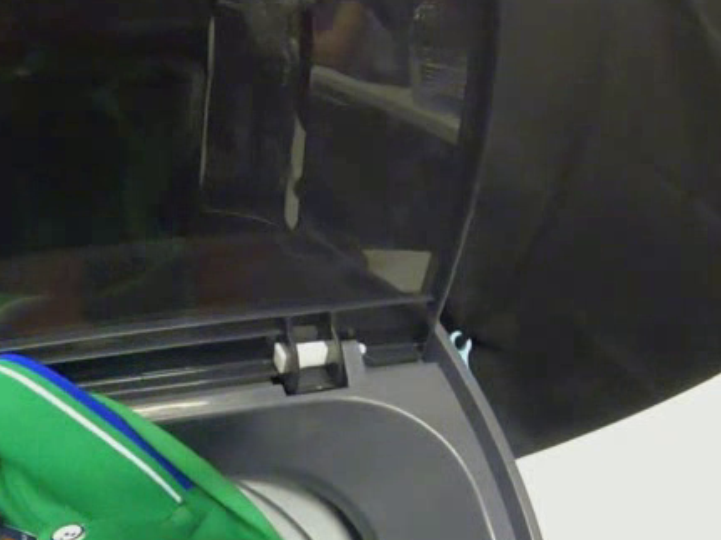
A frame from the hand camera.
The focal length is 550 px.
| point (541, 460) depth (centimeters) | 32 |
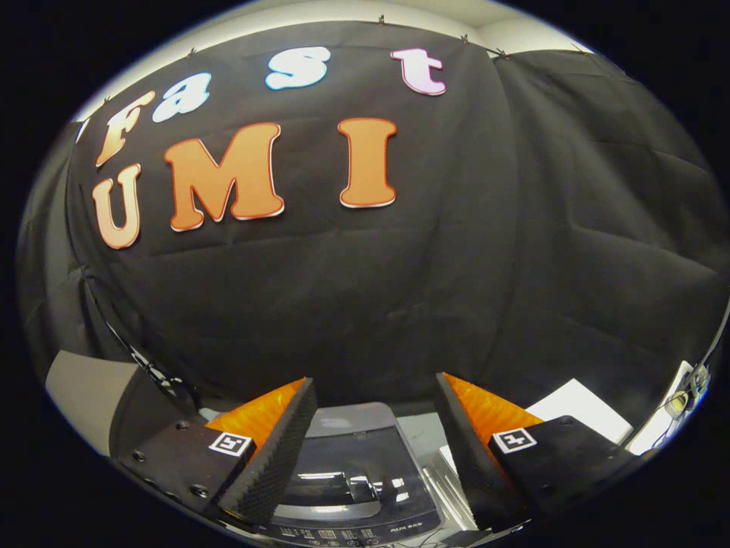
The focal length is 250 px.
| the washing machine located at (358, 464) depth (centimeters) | 32 |
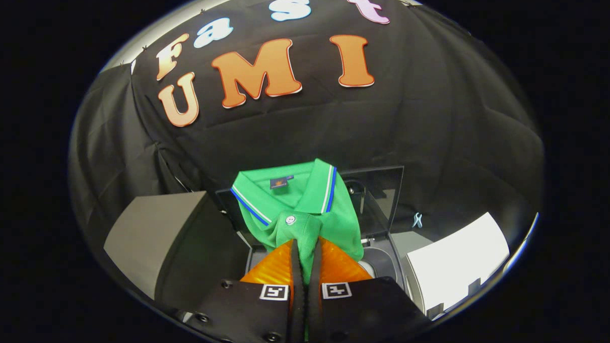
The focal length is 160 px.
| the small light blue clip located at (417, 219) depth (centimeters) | 96 |
